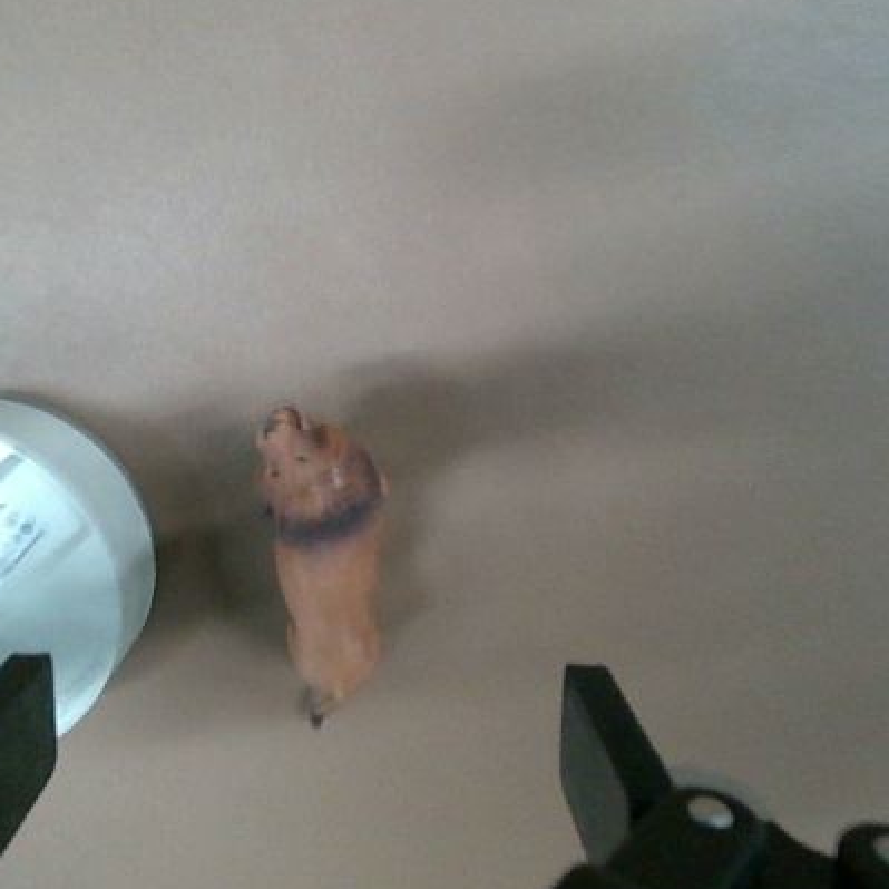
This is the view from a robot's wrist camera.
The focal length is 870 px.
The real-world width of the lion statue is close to 3.2cm.
